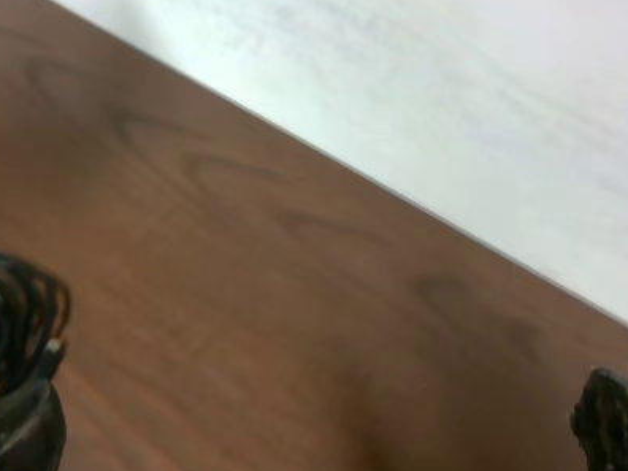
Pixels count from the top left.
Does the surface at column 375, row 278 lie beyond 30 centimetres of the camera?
Yes.
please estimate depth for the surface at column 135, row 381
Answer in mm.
345
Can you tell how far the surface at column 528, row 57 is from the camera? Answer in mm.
398
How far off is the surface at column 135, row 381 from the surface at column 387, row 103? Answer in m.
0.318
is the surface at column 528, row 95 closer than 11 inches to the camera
No.
